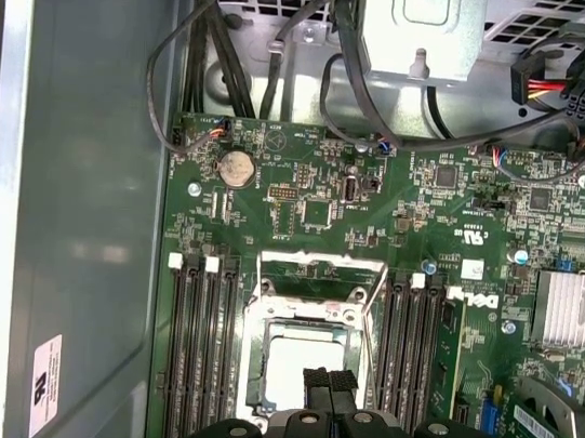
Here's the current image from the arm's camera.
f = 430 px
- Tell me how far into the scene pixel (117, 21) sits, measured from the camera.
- about 17.3 cm
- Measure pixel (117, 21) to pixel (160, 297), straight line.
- about 14.9 cm
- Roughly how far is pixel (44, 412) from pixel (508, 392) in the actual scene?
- about 23.2 cm
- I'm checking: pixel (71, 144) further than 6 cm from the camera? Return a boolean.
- true
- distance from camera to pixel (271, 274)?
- about 25.3 cm
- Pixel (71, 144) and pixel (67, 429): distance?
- about 10.7 cm
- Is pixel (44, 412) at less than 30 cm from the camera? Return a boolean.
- true
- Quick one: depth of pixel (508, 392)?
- about 24.1 cm
